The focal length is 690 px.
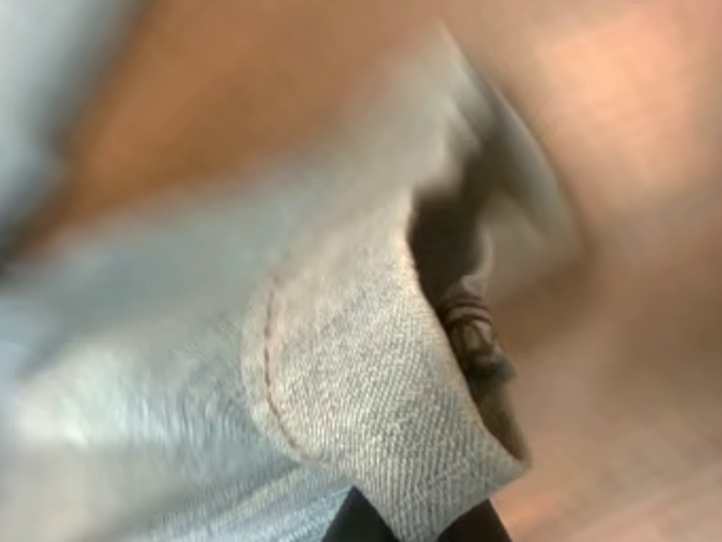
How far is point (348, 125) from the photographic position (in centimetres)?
26.6

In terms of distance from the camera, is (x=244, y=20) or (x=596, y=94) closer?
(x=596, y=94)

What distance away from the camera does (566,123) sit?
0.770 ft

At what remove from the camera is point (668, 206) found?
0.742 ft

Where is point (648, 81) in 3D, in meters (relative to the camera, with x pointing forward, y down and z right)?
(0.223, -0.064, 0.098)

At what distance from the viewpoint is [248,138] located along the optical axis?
280 millimetres

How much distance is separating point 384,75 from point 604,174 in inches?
3.52

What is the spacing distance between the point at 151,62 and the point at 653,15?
0.197 meters

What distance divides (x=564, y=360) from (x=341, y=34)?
0.147m

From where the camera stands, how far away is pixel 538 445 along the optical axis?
9.99 inches

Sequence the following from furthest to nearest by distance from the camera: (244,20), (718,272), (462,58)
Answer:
1. (244,20)
2. (462,58)
3. (718,272)

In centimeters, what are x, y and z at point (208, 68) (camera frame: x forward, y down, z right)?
(28.1, -8.2, -6.1)

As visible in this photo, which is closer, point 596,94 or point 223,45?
point 596,94

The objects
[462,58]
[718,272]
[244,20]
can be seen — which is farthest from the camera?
[244,20]

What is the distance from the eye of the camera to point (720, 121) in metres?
0.217

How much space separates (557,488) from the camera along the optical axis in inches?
9.97

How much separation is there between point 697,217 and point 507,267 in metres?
0.066

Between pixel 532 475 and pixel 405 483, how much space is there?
189mm

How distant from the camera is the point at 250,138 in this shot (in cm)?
28.0

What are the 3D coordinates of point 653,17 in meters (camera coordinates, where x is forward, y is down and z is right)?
(0.220, -0.085, 0.098)

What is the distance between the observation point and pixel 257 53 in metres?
0.272

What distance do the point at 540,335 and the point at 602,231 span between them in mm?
44

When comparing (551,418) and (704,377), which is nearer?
(704,377)
